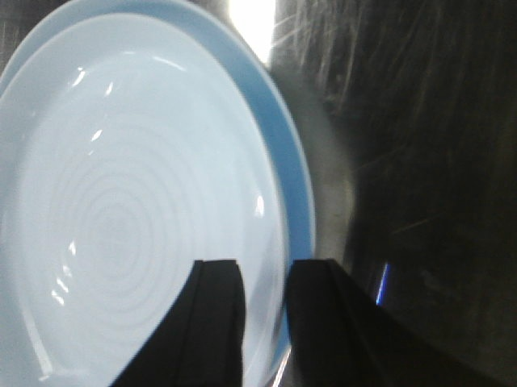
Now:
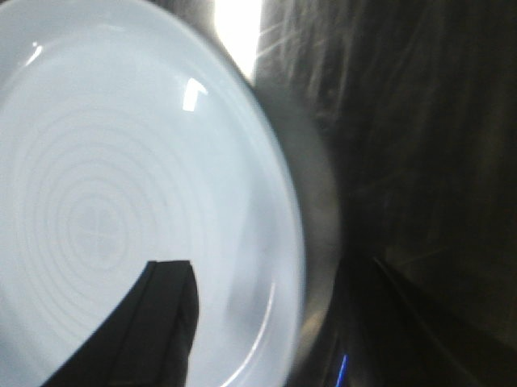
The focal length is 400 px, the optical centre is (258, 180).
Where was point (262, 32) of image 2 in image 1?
[277, 24]
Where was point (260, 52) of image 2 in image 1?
[275, 42]
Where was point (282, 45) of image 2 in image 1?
[294, 35]
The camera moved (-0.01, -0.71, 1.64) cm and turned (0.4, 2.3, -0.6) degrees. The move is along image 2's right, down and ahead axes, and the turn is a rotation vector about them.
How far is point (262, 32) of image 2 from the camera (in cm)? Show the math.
In image 1: (277, 24)
Lens distortion: small
With the camera's turn undone = (277, 24) rotated by (-0.4, -2.3, 0.6) degrees = (263, 28)
Disparity in y = 28 - 32 = -4 px, too small to triangulate
Depth ≈ 14.0 cm
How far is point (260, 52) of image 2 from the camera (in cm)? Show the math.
In image 1: (275, 42)
Lens distortion: small
With the camera's turn undone = (275, 42) rotated by (-0.4, -2.3, 0.6) degrees = (260, 45)
Disparity in y = 45 - 52 = -7 px, too small to triangulate
Depth ≈ 14.2 cm
